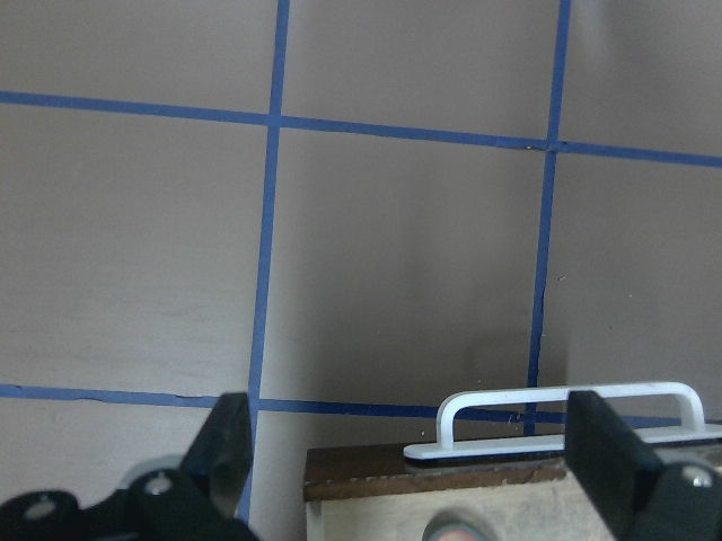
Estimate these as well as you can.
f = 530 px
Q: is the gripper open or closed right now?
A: the gripper is open.
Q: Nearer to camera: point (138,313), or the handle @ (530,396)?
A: I'd say the handle @ (530,396).
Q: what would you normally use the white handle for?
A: pulling or lifting something
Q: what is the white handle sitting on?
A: the dark brown wooden edge
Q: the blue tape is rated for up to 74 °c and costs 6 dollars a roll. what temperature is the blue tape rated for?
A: the blue tape is rated for up to 74 °c.
